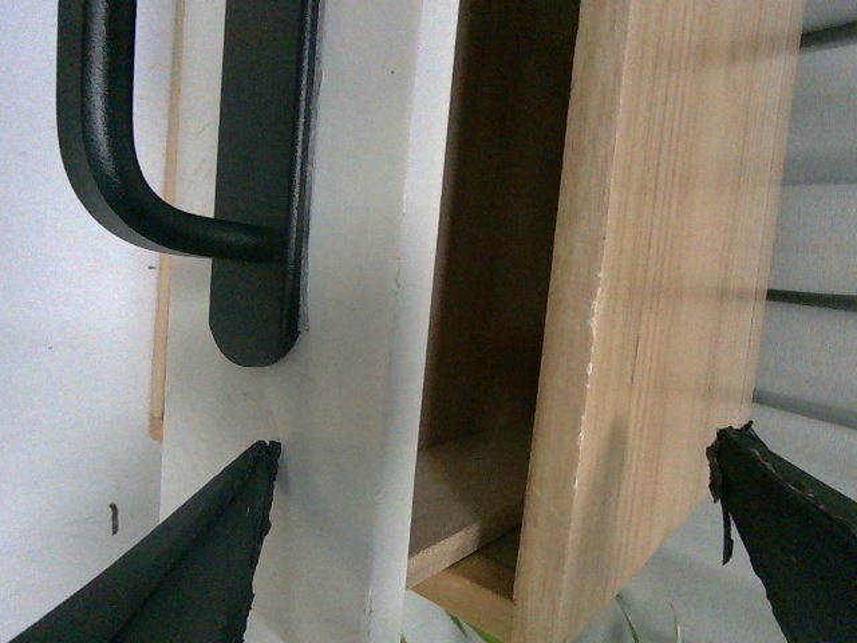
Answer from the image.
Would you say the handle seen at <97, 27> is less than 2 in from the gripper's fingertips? nope
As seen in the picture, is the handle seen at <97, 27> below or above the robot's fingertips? above
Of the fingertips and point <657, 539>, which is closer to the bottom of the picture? point <657, 539>
